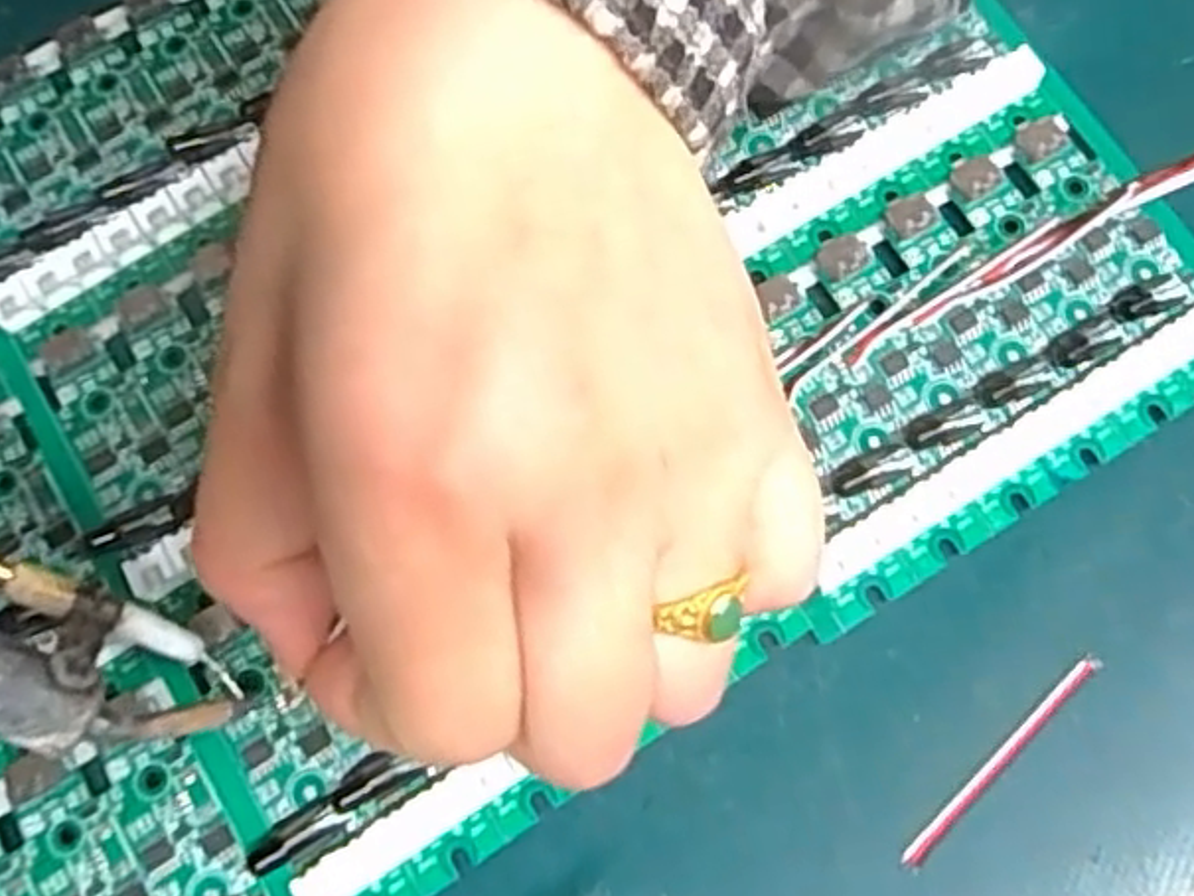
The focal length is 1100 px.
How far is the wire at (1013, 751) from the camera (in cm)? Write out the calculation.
Opposite edges: (1093, 658), (903, 866)
Real size ~ 4.9 cm
Size in the image = sqrt((1093 - 903)**2 + (866 - 658)**2) = 282 px
Distance from the camera = focal length * real size / size in the image = 1100 * 4.9 / 282 = 19.1 cm
